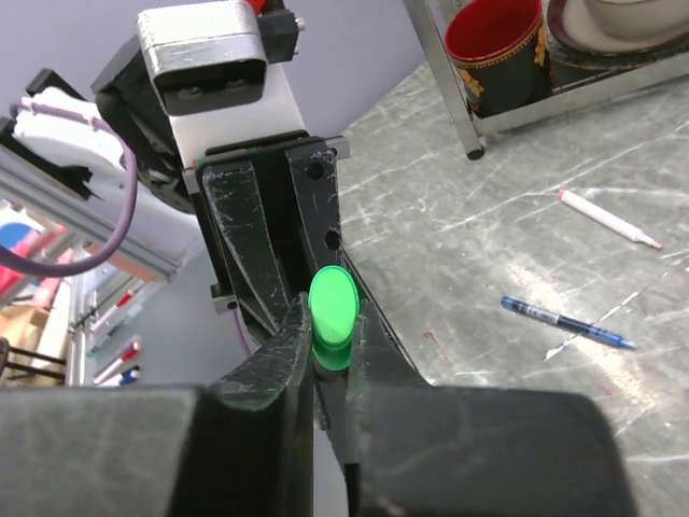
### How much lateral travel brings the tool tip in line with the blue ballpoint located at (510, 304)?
right by 6.5 inches

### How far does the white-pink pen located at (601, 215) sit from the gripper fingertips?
15.0 inches

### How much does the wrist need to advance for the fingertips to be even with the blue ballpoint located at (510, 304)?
6.2 inches

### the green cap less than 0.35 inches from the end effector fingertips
no

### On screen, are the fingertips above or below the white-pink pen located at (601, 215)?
below

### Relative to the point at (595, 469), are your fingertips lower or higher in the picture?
higher

